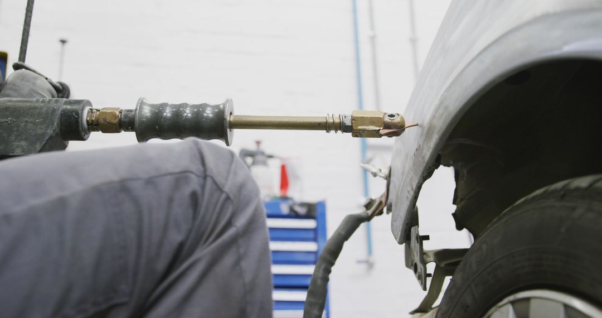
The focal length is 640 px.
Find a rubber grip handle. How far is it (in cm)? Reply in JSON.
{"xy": [182, 120], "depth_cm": 77.7}
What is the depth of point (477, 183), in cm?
77.2
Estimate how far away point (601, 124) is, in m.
0.670
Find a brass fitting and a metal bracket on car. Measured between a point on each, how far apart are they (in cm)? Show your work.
Brass fitting: pixel (376, 124), depth ≈ 78.5 cm
Metal bracket on car: pixel (426, 258), depth ≈ 79.5 cm
Offset in the image plane ≈ 17.8 cm
Depth offset = 79.5 − 78.5 = 1.0 cm
Distance = √(offset in the image plane² + depth offset²) = √(17.8² + 1.0²) = 17.8 cm
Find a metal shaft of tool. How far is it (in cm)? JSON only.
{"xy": [286, 123], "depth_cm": 79.4}
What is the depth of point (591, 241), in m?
0.516
